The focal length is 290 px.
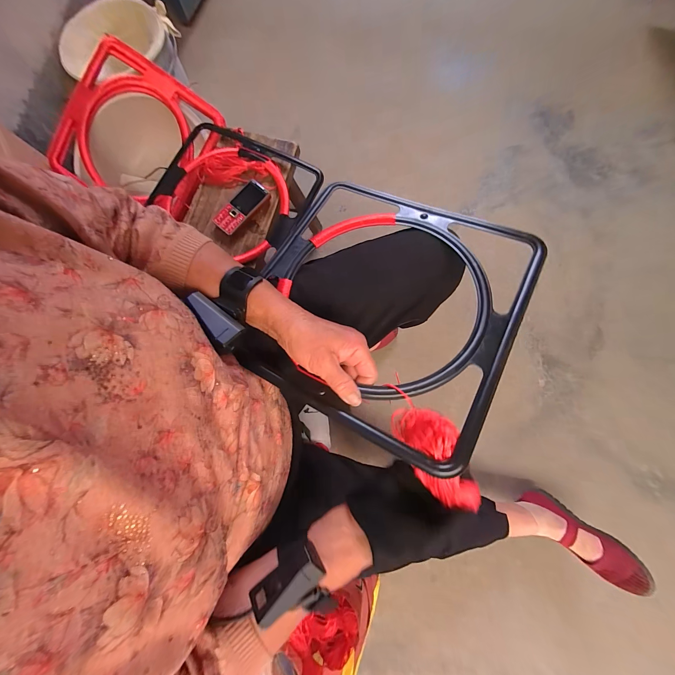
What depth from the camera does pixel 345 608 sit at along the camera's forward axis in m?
0.614

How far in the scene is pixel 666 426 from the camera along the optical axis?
2.706 feet

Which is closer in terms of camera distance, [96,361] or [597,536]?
[96,361]

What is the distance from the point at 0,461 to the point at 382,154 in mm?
1204

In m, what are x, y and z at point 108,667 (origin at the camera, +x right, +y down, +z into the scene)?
(-0.130, 0.187, 0.161)

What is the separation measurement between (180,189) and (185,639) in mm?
784

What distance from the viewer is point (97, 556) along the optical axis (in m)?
0.158

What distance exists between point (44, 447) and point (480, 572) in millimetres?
982

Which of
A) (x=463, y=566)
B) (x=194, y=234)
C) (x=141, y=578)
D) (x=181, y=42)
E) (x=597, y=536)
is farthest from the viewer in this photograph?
(x=181, y=42)

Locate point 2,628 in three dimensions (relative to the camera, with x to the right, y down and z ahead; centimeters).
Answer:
(-15.0, 13.1, 12.8)

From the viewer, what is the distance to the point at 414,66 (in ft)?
4.762

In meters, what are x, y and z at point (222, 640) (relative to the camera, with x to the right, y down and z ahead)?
(-0.105, 0.277, 0.260)

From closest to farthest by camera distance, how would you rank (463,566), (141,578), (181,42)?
(141,578) < (463,566) < (181,42)

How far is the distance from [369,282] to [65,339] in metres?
0.332

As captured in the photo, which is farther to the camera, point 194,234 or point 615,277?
point 615,277

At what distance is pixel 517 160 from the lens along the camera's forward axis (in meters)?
0.982

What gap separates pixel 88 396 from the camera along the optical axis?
178mm

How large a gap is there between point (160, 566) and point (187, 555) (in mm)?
18

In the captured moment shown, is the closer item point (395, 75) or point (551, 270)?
point (551, 270)

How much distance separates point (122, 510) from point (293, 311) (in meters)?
0.203

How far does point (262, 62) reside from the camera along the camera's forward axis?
1.345 meters

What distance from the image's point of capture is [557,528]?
26.32 inches

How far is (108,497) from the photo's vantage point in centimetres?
16.4
